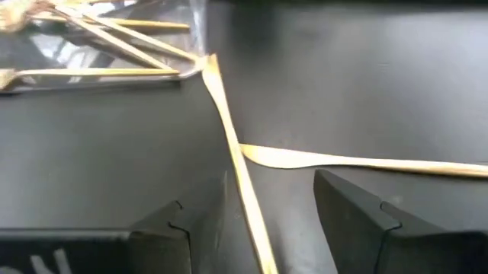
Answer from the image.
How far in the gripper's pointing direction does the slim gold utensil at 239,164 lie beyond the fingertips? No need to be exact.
3 inches.
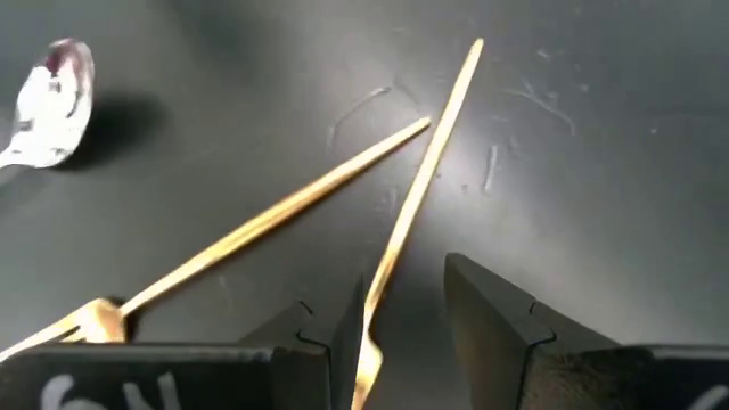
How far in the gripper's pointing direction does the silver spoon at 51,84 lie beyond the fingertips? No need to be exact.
3 inches.
